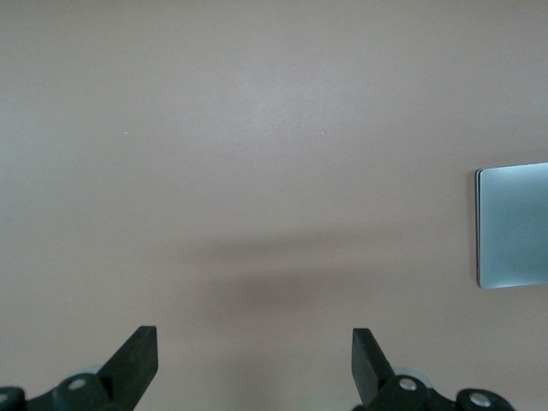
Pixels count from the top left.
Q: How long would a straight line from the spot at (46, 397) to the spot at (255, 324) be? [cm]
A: 52.1 cm
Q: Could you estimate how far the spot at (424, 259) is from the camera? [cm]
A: 57.9 cm
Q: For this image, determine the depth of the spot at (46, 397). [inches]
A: 4.2 in
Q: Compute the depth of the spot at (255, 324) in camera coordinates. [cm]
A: 60.4 cm
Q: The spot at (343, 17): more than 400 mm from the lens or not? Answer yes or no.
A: Yes
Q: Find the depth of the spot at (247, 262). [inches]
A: 23.0 in
